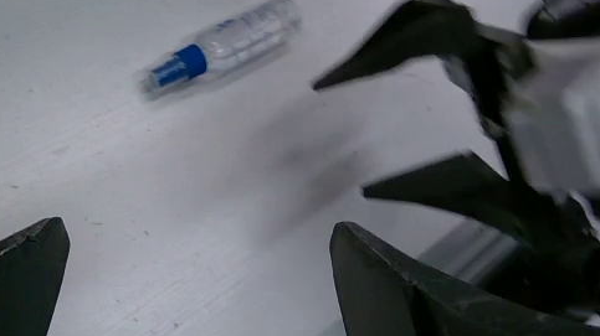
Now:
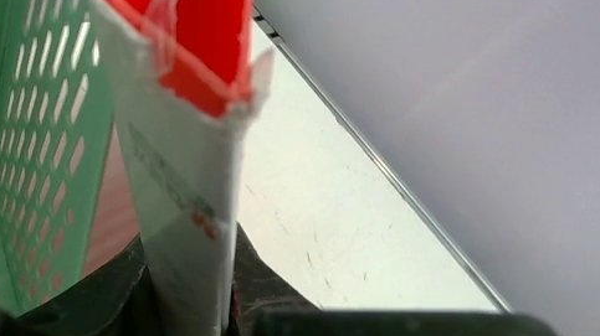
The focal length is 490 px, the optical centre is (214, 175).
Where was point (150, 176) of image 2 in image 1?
moved
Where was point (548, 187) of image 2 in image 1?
out of view
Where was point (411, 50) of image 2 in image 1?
out of view
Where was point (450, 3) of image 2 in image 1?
out of view
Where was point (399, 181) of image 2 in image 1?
out of view
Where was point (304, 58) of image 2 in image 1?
out of view
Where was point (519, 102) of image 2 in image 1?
out of view
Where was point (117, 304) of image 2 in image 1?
on the gripper
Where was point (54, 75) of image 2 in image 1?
out of view
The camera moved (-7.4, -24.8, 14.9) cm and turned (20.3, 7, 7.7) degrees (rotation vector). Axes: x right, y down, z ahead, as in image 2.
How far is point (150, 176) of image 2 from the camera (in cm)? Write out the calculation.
Match in image 1: it moved, so can't triangulate
Depth ≈ 7.3 cm
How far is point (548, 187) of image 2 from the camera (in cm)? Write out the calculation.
Match in image 1: out of view, so can't triangulate
Depth ≈ 49.3 cm
